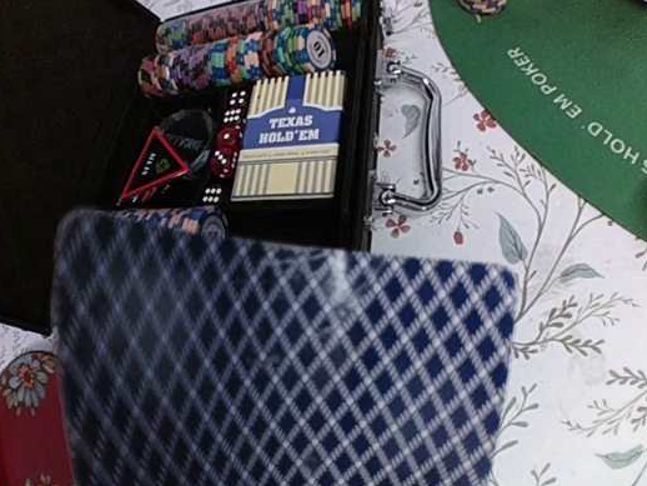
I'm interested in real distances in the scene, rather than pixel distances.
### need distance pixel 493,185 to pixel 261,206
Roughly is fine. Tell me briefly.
14 cm or so.

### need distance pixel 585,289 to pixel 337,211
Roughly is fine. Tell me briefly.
15 cm or so.

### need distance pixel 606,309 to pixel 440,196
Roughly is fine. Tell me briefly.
12 cm or so.

